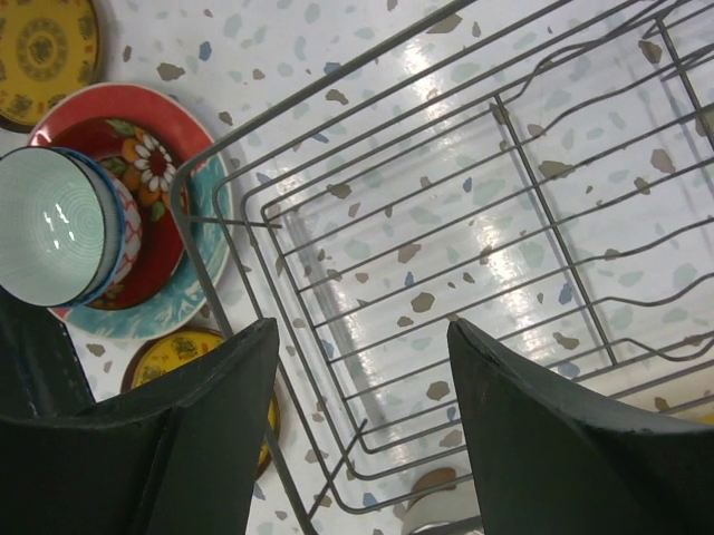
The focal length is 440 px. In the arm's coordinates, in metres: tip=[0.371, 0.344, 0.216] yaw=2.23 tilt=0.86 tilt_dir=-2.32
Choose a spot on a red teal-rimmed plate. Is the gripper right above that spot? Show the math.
Red teal-rimmed plate: at (135, 105)
Going straight down, the gripper lands at: (411, 289)
Gap right in the image ≈ -0.224 m
Gap up in the image ≈ 0.151 m
Image right, in the arm's axes = (cos(yaw), sin(yaw)) = (cos(2.23), sin(2.23)) = (-0.612, 0.790)
Image up, in the arm's axes = (-sin(yaw), cos(yaw)) = (-0.790, -0.612)
Move = gap right × image right + gap up × image up = -0.224 × (-0.612, 0.790) + 0.151 × (-0.790, -0.612) = (0.018, -0.269) m
Target = tip + move = (0.371, 0.344) + (0.018, -0.269) = (0.389, 0.075) m
Distance to move = √(0.018² + (-0.269)²) = 0.270 m
Lined up (within 0.02 m)? 0.270 ≥ 0.02, so no
